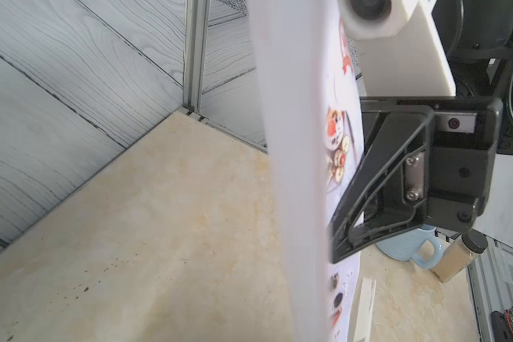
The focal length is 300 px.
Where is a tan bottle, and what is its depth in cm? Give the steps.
Position in the image: (472, 243)
Edge pixels: (436, 274), (482, 234)
Size in pixels = sqrt((482 - 436)**2 + (274 - 234)**2) = 61 px
Actual size ~ 10.7 cm
Distance = focal length * actual size / size in pixels = 300 * 10.7 / 61 = 52.6 cm
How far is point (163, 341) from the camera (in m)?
0.365
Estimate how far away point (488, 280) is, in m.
0.624
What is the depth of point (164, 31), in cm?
52.8
